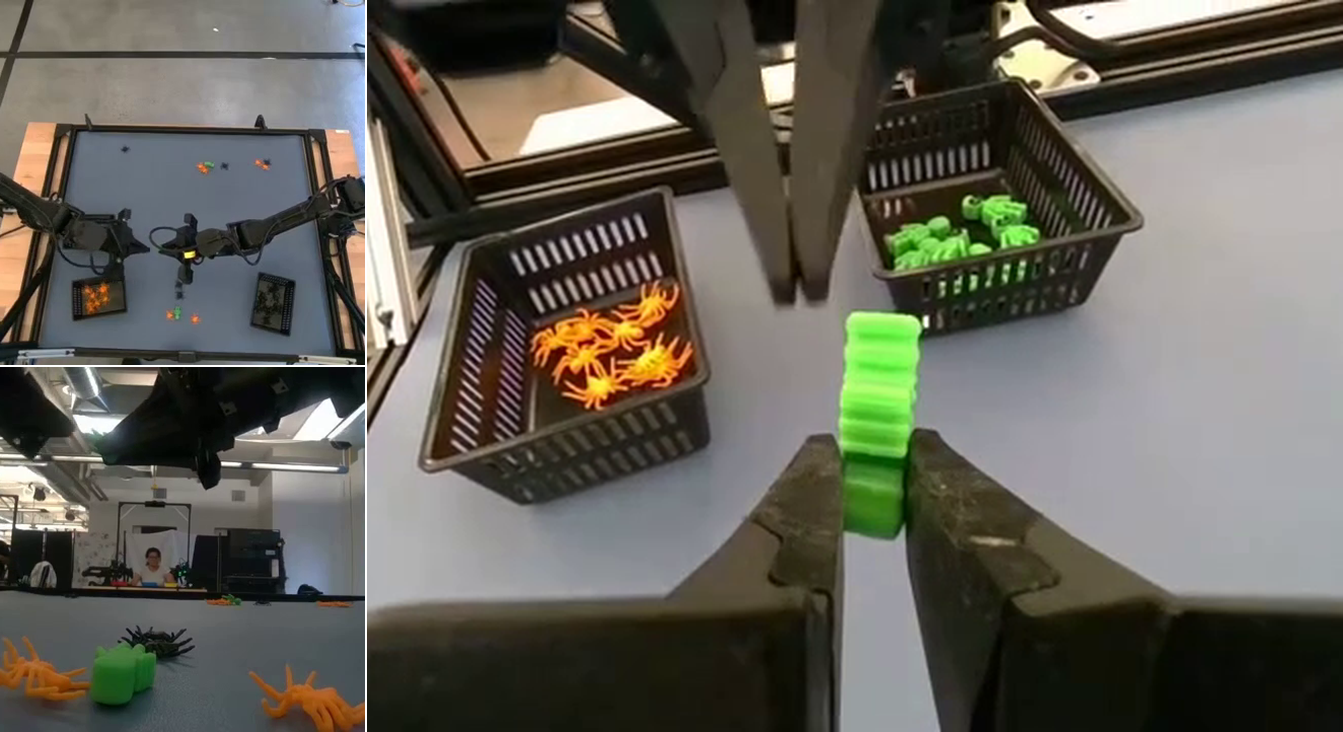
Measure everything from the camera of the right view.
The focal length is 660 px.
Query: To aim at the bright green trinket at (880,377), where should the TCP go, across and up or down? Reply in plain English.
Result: 0.0 centimetres right and 1.9 centimetres up to line up with the bright green trinket at (880,377).
